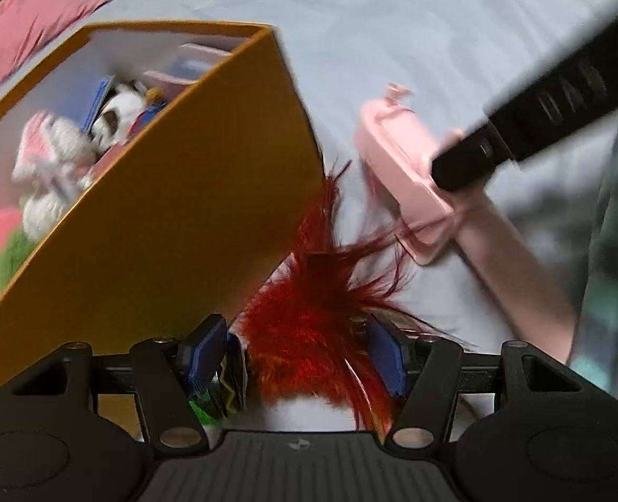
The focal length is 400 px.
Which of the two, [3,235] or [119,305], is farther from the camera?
[3,235]

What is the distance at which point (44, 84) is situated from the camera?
0.789ft

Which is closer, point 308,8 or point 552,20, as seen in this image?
point 552,20

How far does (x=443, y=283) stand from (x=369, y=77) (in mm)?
186

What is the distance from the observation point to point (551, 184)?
8.06 inches

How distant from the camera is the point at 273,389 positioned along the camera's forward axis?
0.586 ft

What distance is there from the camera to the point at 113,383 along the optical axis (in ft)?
0.292

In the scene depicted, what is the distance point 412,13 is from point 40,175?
1.195 feet

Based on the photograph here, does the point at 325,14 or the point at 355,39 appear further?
the point at 325,14

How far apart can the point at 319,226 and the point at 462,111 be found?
0.134 meters

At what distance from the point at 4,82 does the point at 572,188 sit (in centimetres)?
104.3

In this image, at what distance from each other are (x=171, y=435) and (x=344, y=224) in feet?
0.569

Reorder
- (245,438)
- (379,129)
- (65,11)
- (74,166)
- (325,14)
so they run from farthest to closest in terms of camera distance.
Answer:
(65,11) > (325,14) > (74,166) > (379,129) > (245,438)

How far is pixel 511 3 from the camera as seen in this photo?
0.323 meters

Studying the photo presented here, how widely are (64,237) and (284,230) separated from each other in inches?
4.68

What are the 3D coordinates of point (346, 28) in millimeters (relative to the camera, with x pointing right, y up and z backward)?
(39, 219, -348)

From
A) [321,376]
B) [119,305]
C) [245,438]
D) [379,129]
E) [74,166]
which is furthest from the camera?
[74,166]

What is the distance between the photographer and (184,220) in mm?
155

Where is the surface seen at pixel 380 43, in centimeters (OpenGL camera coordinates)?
(6.6, 18.5, -31.9)

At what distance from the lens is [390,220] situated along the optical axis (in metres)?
0.216

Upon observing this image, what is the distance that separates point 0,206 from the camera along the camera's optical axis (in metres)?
0.250

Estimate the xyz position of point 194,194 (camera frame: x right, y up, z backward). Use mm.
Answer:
(-46, 22, -154)

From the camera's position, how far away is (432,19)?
1.074 ft
